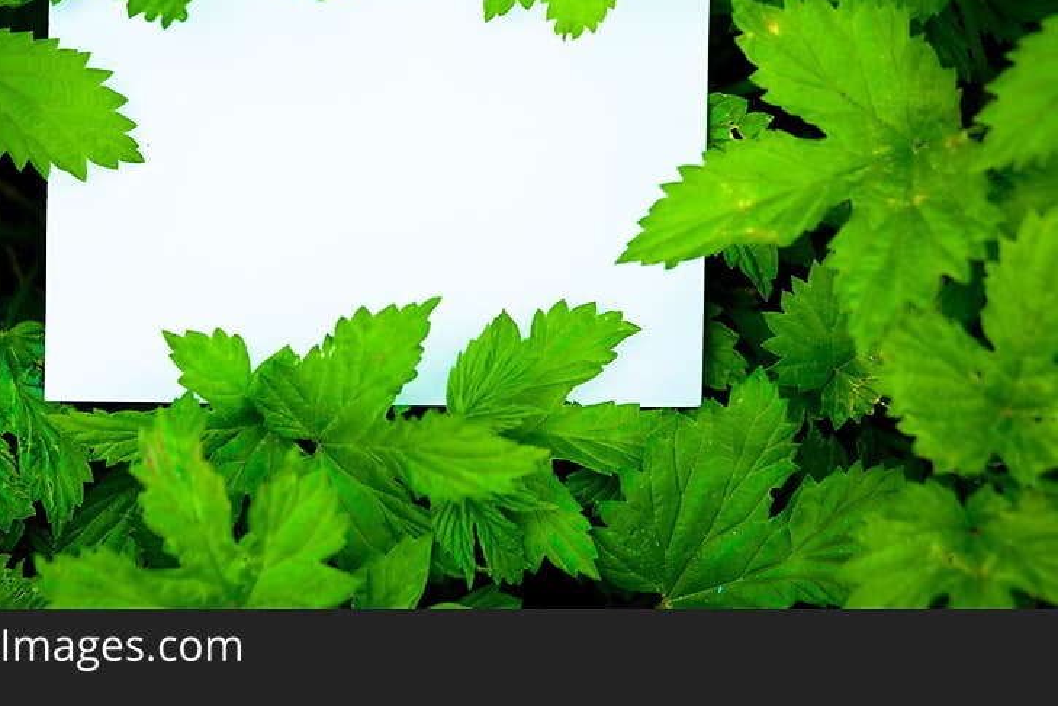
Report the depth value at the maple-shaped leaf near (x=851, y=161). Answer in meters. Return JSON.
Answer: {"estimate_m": 0.496}
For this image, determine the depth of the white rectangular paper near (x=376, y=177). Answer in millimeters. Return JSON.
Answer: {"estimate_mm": 562}
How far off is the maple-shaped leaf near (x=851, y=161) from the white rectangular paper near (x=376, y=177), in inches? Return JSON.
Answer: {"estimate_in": 5.9}
